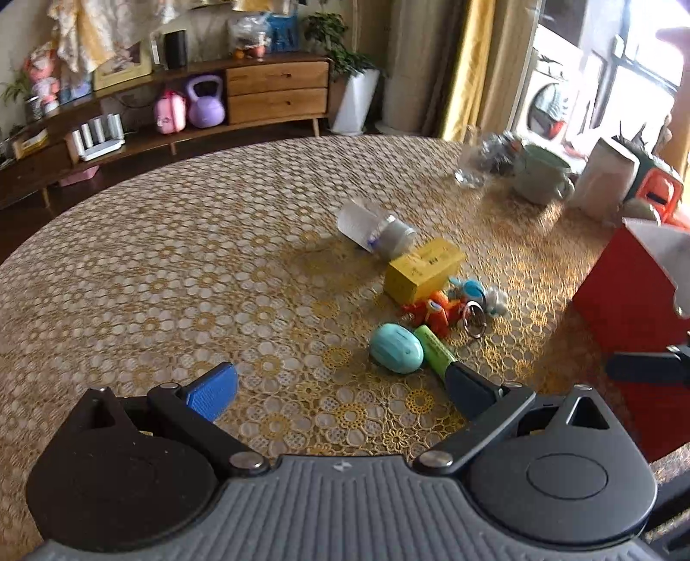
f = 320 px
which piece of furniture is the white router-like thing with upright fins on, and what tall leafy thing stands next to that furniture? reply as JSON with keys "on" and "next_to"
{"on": "low wooden cabinet", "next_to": "plant in a white pot"}

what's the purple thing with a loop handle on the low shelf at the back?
a kettlebell

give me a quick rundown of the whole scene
A two-jaw gripper is over a table with a gold and white floral lace-patterned cover, with a clear container, a yellow box and some small colourful items in front of it. A red box and a pale green mug are on the right. Behind the table there's a low wooden cabinet with assorted items, a potted plant, yellow curtains and a front-loading washing machine.

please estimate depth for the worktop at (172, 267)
10.8 inches

